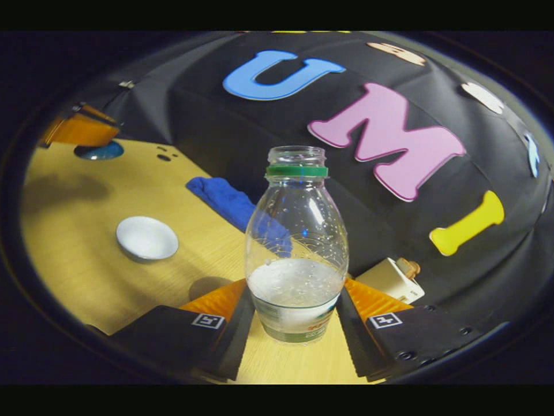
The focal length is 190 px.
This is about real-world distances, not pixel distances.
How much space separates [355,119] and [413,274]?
61.2 centimetres

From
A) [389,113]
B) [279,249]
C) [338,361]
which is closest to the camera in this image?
[279,249]

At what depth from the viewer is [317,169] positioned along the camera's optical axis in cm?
9.5

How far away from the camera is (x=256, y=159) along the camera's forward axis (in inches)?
25.24

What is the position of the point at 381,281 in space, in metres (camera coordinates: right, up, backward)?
(0.346, -0.268, -0.519)

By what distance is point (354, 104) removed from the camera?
47.9 cm

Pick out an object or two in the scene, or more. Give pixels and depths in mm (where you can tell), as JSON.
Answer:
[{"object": "teacup", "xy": [147, 238]}, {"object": "bottle", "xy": [296, 231], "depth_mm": 94}, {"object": "lid", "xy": [98, 151]}]

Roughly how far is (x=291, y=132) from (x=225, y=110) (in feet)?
0.925

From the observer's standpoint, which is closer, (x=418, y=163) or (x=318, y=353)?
(x=318, y=353)

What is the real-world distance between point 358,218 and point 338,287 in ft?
1.697

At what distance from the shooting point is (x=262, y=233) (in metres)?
0.100

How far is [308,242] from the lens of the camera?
3.67 inches

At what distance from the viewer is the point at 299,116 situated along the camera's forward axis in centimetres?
55.0

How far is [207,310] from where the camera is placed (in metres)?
0.089

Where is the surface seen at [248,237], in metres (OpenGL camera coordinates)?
(-0.017, -0.019, -0.108)

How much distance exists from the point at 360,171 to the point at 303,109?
293 mm

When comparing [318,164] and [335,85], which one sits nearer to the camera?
[318,164]

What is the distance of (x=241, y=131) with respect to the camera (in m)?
0.627
